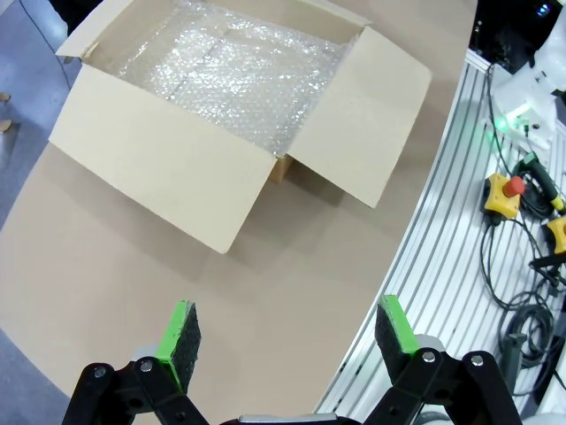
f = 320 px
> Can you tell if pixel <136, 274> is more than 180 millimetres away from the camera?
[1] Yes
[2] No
1
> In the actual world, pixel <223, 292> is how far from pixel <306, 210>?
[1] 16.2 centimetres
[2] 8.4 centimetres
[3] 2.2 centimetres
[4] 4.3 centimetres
1
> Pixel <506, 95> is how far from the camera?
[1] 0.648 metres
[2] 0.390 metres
1
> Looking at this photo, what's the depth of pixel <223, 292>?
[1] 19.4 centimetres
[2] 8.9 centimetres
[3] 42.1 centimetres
3
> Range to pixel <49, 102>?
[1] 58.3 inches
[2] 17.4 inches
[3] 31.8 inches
1
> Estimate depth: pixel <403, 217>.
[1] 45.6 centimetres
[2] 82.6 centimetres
1
